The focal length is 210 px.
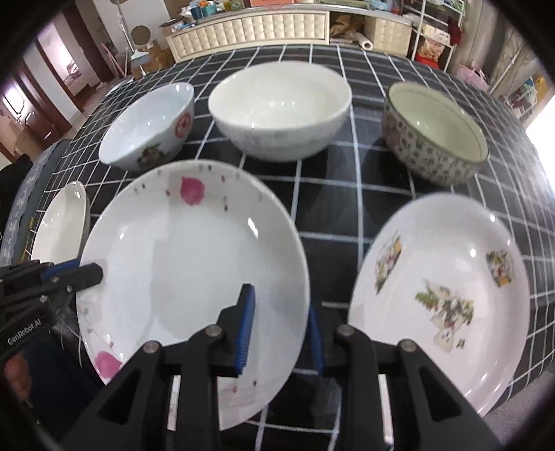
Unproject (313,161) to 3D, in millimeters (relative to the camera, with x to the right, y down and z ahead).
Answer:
(30, -65, 176)

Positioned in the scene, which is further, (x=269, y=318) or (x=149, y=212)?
(x=149, y=212)

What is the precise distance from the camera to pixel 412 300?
4.70 inches

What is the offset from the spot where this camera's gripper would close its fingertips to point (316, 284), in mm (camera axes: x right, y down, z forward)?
(24, -4, 10)

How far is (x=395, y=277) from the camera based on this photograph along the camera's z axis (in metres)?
0.123

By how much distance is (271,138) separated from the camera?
0.407 ft

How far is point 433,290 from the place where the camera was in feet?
0.392

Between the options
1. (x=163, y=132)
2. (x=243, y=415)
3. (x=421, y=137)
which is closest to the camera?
(x=243, y=415)

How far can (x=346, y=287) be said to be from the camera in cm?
13.6

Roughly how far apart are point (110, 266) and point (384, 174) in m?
0.254

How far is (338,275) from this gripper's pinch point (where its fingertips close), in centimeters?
4.2

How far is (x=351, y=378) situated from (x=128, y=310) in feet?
0.548

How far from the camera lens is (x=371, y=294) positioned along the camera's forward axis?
0.359 ft

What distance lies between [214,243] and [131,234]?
82mm

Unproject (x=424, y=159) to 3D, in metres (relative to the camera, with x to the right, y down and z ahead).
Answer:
(0.107, -0.056, 0.121)

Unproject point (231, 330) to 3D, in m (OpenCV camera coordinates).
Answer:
(-0.019, 0.039, 0.079)

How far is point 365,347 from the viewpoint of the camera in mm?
65

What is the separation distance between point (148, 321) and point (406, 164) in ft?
0.788

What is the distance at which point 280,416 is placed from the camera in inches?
4.15

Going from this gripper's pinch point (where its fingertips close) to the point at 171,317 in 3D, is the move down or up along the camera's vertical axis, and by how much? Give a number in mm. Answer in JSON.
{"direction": "down", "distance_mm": 23}

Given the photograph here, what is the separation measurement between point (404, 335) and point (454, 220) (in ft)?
0.297

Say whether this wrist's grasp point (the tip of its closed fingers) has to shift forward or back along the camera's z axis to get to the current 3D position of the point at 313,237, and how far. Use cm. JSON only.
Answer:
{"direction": "forward", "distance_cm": 2.2}

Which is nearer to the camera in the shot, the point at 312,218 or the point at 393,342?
the point at 393,342

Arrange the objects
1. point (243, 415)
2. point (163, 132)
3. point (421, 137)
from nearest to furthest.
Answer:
point (243, 415), point (421, 137), point (163, 132)

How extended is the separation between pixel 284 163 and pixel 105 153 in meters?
0.187

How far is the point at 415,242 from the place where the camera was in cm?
12.4

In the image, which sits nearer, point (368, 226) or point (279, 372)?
point (279, 372)
